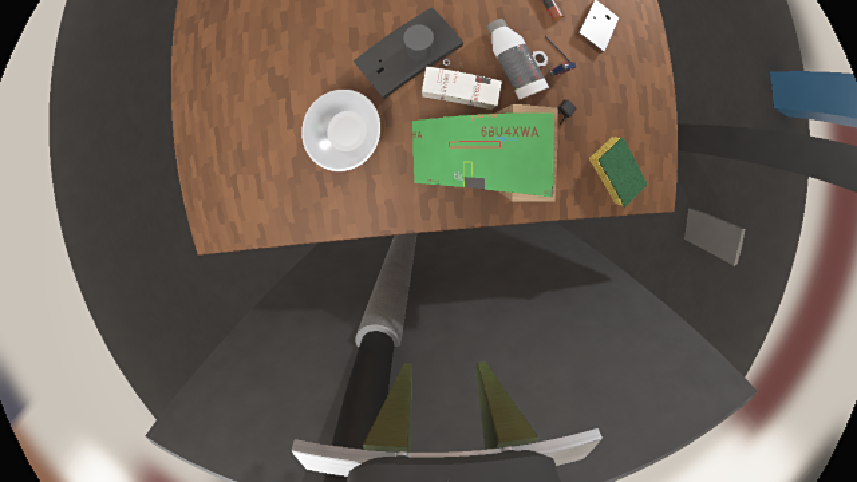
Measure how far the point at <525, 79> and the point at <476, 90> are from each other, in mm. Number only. 75
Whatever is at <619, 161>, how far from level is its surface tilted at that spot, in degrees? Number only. 0
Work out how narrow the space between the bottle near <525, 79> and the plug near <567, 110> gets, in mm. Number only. 38
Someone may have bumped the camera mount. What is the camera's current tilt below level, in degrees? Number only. 71
